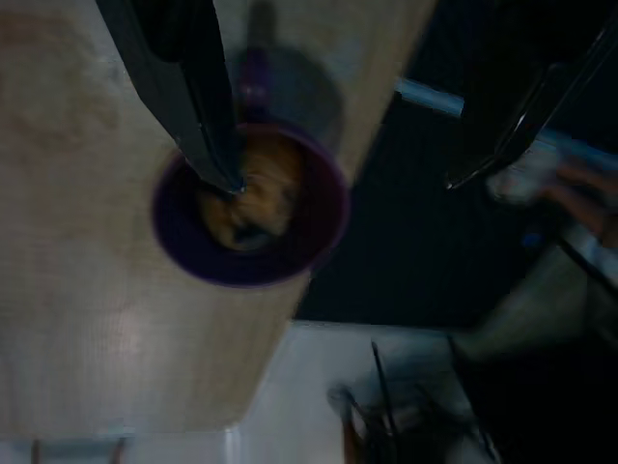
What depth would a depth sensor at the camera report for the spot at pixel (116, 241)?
254 mm

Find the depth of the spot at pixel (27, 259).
248 mm

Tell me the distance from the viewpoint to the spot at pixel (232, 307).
323 mm

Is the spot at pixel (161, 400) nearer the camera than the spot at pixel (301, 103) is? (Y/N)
N

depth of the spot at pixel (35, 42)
174 mm

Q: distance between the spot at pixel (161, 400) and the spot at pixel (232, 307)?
151 mm

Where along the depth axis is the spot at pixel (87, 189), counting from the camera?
226 mm

